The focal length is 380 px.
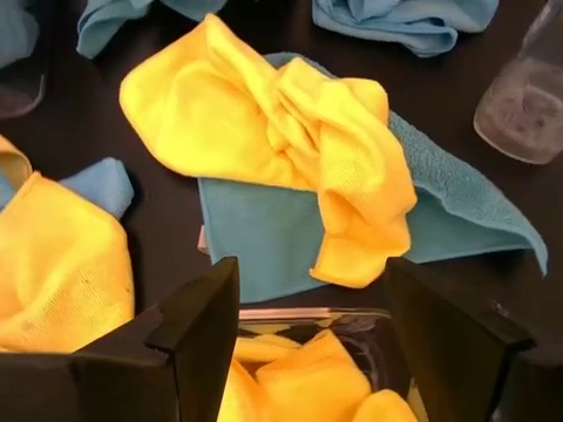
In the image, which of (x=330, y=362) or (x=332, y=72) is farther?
(x=332, y=72)

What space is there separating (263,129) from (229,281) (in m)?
0.243

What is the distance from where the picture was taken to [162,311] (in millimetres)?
72

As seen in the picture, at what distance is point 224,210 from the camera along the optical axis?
12.33 inches

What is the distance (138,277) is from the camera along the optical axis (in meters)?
0.309

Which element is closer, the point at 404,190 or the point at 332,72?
the point at 404,190

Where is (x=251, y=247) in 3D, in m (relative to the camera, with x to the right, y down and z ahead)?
(-0.024, 0.030, 0.304)

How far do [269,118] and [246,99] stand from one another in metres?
0.053

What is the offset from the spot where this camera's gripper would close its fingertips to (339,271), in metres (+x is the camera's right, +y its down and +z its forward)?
(0.033, 0.024, 0.170)

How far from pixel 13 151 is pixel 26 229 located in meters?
0.094

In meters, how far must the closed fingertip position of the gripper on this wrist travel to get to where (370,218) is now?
0.149

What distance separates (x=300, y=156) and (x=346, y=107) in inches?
2.19

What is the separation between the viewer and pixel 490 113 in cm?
30.1

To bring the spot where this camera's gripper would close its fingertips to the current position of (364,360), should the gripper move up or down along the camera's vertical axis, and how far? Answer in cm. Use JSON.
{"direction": "down", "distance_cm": 8.9}

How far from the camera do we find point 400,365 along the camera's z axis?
0.899 feet

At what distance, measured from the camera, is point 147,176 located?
0.337m

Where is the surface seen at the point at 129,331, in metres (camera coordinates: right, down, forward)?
(-0.026, 0.021, 0.064)

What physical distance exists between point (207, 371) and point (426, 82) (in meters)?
0.342

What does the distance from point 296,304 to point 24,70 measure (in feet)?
1.134

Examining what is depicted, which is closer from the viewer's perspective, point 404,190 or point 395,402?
point 395,402

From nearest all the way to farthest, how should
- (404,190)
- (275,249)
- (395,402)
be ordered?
(395,402), (404,190), (275,249)

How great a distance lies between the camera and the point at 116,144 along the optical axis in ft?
1.145

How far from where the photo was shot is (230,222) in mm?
310

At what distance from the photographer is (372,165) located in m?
0.238

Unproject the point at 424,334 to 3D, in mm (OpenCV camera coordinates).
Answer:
(32, 28, 85)

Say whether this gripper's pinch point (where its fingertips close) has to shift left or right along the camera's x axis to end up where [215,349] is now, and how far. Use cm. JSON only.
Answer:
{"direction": "left", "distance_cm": 2.3}

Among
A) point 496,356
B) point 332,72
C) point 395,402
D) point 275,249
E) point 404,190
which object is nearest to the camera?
point 496,356
